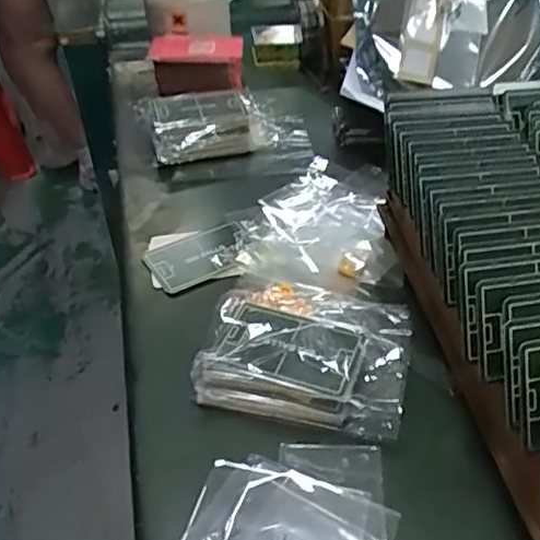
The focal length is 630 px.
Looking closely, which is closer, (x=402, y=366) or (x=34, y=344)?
(x=402, y=366)

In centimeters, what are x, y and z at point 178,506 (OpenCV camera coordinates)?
(-4.7, 12.4, 33.5)

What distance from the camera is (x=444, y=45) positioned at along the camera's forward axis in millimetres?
612

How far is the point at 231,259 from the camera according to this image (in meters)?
0.481

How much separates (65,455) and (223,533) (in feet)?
3.346

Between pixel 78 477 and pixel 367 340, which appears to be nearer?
pixel 367 340

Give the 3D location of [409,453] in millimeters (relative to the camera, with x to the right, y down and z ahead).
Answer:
(79, 104, 349)

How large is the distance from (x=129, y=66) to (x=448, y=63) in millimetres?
403

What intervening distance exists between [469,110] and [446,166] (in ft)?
0.262

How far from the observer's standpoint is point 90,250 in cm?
167.6

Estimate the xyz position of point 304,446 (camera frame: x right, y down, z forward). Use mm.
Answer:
(20, 101, 357)

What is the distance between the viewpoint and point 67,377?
142.5 cm

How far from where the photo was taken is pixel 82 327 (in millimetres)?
1497

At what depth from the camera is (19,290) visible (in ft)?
5.007

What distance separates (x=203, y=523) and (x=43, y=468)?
39.43 inches

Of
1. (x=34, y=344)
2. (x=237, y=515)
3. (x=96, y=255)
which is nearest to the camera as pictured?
(x=237, y=515)

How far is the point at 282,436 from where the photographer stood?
1.182ft

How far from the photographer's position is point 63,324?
150.9cm

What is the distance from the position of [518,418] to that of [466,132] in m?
0.211

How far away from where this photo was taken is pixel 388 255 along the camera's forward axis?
0.469m

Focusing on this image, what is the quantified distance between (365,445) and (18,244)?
5.532 feet

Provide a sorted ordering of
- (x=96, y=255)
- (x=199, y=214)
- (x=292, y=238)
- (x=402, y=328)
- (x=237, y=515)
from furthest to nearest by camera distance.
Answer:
(x=96, y=255) > (x=199, y=214) > (x=292, y=238) > (x=402, y=328) > (x=237, y=515)

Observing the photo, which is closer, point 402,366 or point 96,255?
point 402,366
